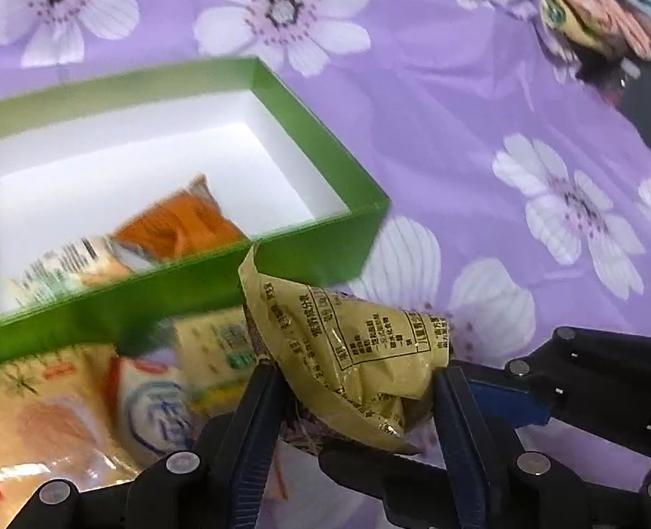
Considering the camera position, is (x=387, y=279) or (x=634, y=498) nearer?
(x=634, y=498)

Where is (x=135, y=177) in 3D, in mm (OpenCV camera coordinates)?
(-150, -68, 327)

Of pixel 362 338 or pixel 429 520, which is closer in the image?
pixel 429 520

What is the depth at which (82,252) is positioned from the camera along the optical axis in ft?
0.80

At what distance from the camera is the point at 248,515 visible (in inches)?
3.04

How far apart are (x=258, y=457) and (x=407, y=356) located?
1.91 inches

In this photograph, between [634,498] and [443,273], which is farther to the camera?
[443,273]

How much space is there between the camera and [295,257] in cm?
24.6

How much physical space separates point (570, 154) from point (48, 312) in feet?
2.13

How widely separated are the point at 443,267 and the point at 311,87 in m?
0.26

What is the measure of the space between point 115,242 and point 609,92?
0.82 m

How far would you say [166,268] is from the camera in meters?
0.20

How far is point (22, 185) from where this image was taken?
0.29 meters

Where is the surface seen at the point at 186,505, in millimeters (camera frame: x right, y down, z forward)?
(-26, 43, 70)

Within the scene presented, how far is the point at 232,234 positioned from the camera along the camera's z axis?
9.80 inches

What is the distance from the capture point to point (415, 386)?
0.372 feet

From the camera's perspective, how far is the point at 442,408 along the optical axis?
0.10 meters

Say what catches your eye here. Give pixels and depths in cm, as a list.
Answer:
- green box (146, 303): 20.5 cm
- orange packet (179, 226): 23.2 cm
- purple flowered cloth (438, 114): 49.0 cm
- yellow-brown snack packet (358, 354): 11.7 cm
- pale packet (73, 267): 23.6 cm
